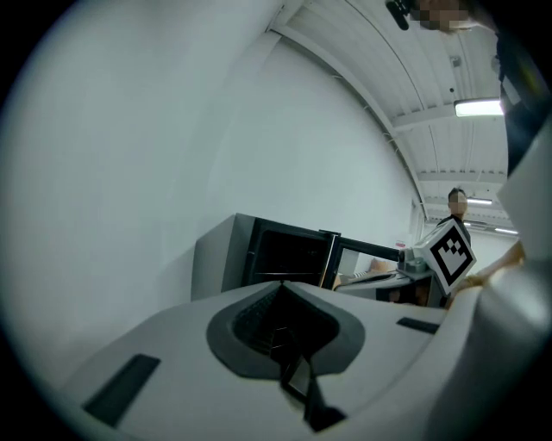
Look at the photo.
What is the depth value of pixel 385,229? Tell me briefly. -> Looks like 167.9 centimetres.
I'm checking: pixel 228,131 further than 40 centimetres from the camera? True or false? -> True
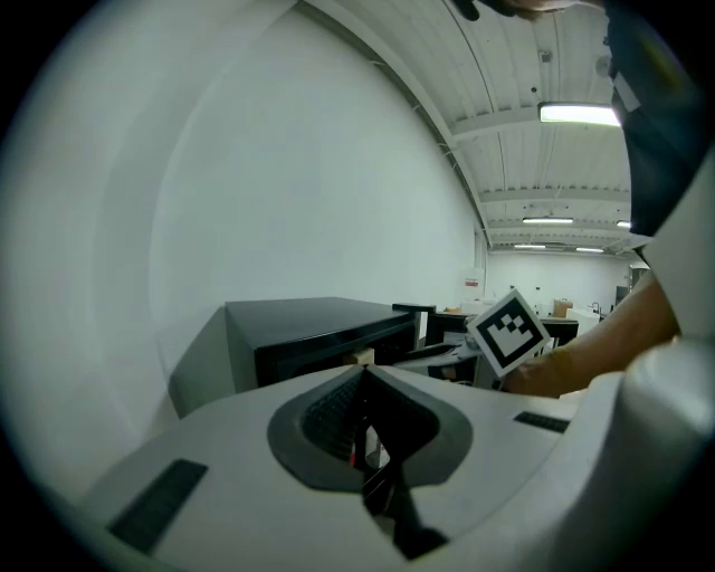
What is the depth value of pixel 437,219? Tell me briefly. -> Looks like 144.1 centimetres.
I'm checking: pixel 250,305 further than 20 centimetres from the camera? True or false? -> True
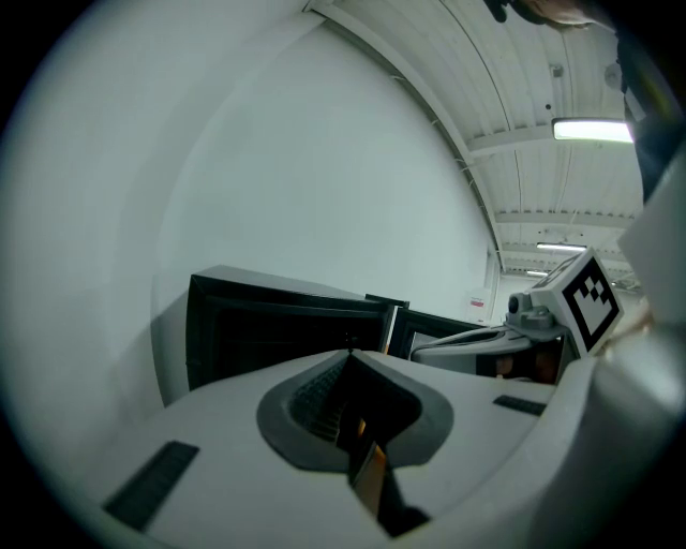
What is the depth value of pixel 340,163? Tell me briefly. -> Looks like 63.5 centimetres.
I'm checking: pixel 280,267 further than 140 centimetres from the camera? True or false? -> False
